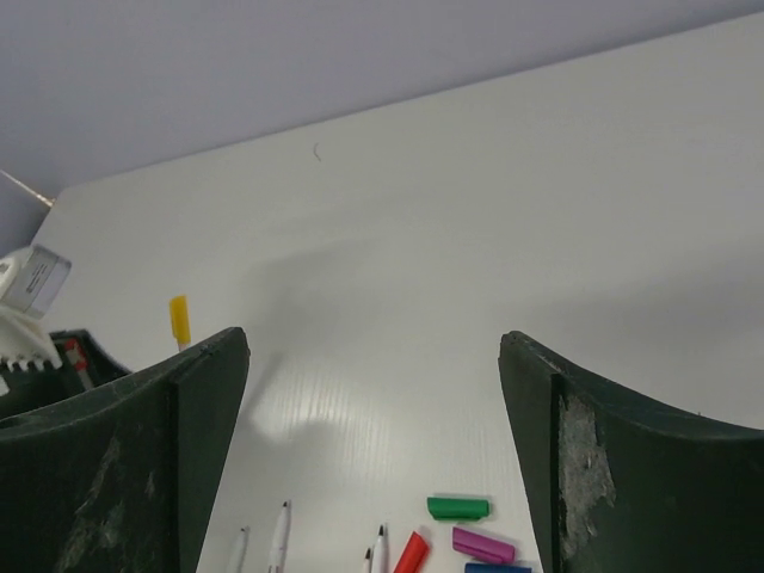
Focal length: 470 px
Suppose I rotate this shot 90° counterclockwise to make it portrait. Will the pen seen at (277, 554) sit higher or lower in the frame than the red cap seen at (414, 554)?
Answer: lower
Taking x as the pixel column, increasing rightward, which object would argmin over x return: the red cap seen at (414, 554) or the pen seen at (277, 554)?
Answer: the pen
